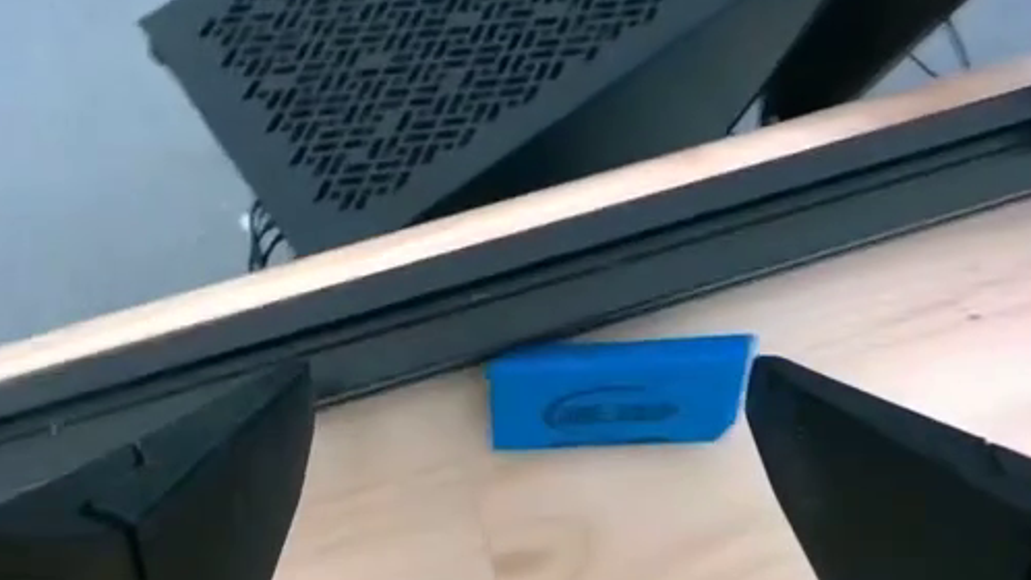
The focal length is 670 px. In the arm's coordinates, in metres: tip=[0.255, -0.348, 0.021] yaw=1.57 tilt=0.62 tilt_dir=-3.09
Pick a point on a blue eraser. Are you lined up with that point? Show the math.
Blue eraser: pixel (624, 392)
Spot straight below the gripper: (524, 390)
Offset right in the image ≈ 0.019 m
Offset up in the image ≈ 0.000 m
Image right, in the arm's axes = (cos(yaw), sin(yaw)) = (cos(1.57), sin(1.57)) = (0.001, 1.000)
Image up, in the arm's axes = (-sin(yaw), cos(yaw)) = (-1.000, 0.001)
Move = offset right × image right + offset up × image up = 0.019 × (0.001, 1.000) + 0.000 × (-1.000, 0.001) = (0.000, 0.019) m
Target = tip + move = (0.255, -0.348) + (0.000, 0.019) = (0.255, -0.329) m
Distance to move = √(0.000² + 0.019²) = 0.019 m
Lined up (within 0.02 m)? 0.019 < 0.02, so yes
